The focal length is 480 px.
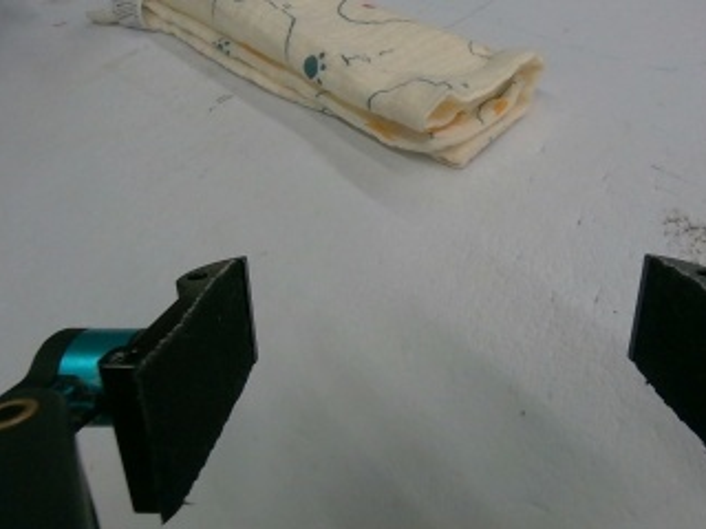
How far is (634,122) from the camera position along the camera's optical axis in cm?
19.4

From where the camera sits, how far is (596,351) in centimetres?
13.6

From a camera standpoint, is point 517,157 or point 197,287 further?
point 517,157

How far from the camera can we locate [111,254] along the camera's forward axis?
199mm

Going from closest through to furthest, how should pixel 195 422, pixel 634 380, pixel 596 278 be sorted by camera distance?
pixel 195 422 → pixel 634 380 → pixel 596 278

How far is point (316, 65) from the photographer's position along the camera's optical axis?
0.215m

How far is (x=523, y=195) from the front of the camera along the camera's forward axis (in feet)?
0.589

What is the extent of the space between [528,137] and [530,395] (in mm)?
116

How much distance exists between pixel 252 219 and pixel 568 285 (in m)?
0.122

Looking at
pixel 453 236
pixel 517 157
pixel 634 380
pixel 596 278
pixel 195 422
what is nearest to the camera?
pixel 195 422

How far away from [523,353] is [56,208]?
0.207 m

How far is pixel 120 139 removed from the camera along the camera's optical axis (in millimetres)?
249

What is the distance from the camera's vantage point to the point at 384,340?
5.99 inches

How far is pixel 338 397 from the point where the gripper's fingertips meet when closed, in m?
0.051

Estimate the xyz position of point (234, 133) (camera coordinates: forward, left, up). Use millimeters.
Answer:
(236, 56, 63)

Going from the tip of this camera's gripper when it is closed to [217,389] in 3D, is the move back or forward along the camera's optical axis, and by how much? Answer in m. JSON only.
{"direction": "back", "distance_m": 0.026}

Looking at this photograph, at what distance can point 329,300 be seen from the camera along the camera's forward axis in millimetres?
165

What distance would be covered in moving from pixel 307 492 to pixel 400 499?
0.025m

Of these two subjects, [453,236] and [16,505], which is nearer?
[16,505]

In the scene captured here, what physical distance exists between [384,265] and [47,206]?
16.0cm

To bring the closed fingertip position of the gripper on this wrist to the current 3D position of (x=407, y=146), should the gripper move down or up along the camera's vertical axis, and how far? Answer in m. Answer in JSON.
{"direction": "up", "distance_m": 0.055}

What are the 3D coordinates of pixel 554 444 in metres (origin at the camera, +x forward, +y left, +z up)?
(0.123, -0.054, -0.048)

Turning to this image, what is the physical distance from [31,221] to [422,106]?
176 millimetres

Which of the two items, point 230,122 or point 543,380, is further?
point 230,122

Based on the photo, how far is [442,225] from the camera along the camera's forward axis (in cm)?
17.7

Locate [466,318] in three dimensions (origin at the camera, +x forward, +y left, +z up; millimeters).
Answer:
(151, -37, -17)

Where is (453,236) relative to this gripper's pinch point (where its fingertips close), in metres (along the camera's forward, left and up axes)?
(0.062, -0.019, 0.016)
